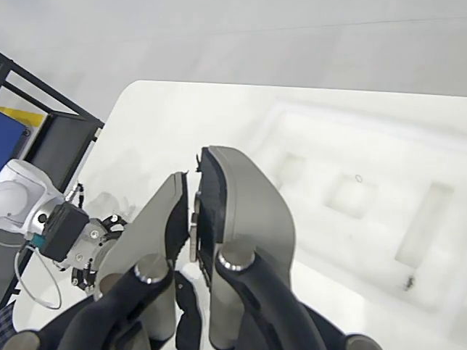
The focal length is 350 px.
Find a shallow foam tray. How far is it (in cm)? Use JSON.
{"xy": [394, 209], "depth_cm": 39.3}
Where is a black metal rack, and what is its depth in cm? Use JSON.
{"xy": [59, 145], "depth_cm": 127.1}
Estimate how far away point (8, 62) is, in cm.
93.7
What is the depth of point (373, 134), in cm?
43.9
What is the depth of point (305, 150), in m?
0.485
